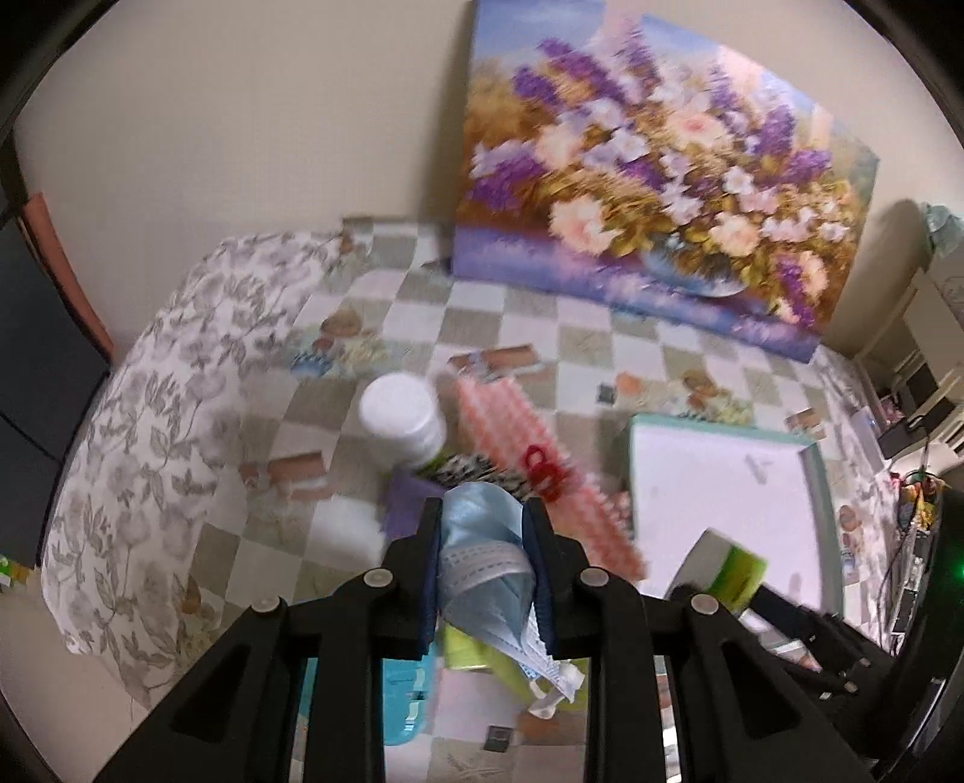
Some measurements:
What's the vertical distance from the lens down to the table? About 30.1 cm
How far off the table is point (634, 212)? About 12.4 cm
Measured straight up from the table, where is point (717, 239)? About 12.6 cm
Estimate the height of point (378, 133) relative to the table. About 16.0 cm
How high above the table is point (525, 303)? About 0.0 cm
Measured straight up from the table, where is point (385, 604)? About 21.8 cm
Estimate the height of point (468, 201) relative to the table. About 10.1 cm
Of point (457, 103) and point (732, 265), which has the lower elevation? Point (732, 265)
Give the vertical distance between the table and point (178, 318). About 0.0 cm
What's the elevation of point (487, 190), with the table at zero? About 11.7 cm
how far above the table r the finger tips About 17.2 cm
